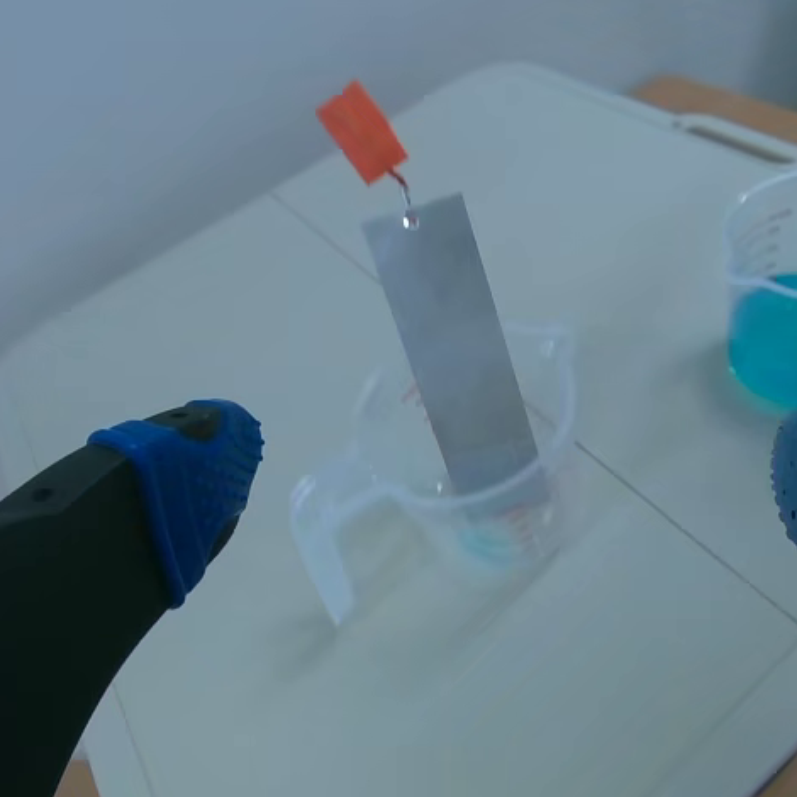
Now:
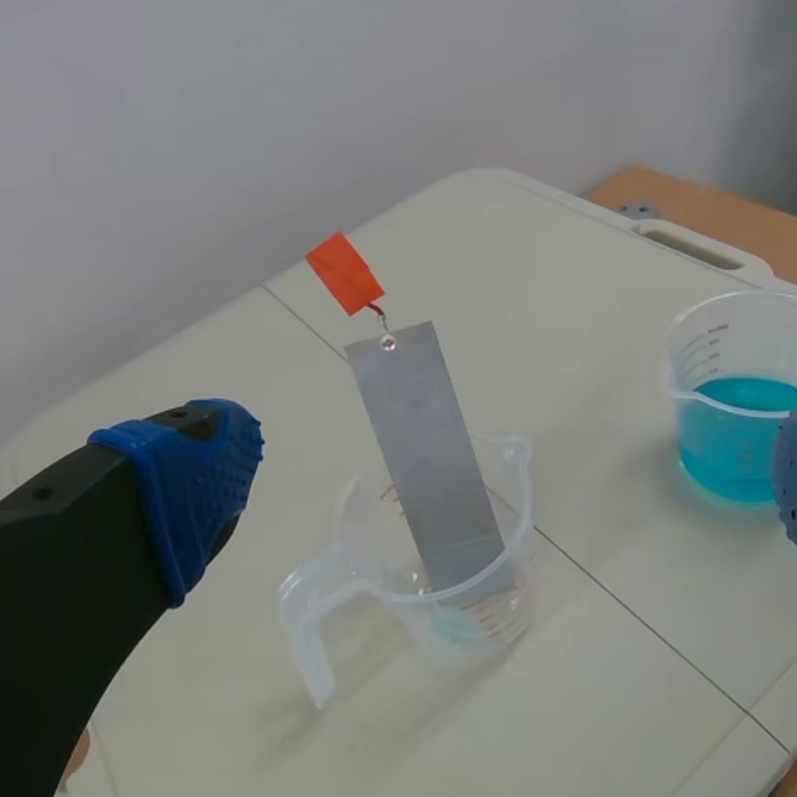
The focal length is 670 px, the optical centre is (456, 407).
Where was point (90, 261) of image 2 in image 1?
[87, 166]
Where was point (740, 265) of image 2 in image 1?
[792, 160]
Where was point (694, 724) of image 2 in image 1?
[747, 644]
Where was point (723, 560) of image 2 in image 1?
hidden
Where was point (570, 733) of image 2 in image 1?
[610, 652]
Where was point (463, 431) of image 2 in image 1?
[495, 322]
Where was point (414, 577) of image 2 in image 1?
[439, 486]
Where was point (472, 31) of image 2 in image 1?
out of view
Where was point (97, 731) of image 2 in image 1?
hidden
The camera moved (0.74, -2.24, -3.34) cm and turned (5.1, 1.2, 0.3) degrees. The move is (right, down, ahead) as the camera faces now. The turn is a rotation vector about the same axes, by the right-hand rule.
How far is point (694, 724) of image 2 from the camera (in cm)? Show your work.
In image 1: (747, 644)
Lens distortion: small
Corrected for the turn = (747, 644) rotated by (-5.1, -1.2, -0.3) degrees = (742, 709)
Disparity in x = 742 − 694 = 48 px
Pixels from centre = 742 − 456 = 286 px
Depth = (focal length × move right − pixels from centre × move ahead) / disparity = (670 × 0.74 − 286 × (-3.34)) / 48 = (495.8 − (-955.24)) / 48 = 1451.04 / 48 = 30.2 cm
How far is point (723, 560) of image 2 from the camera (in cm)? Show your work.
In image 1: hidden, so can't triangulate
Depth ≈ 34.7 cm
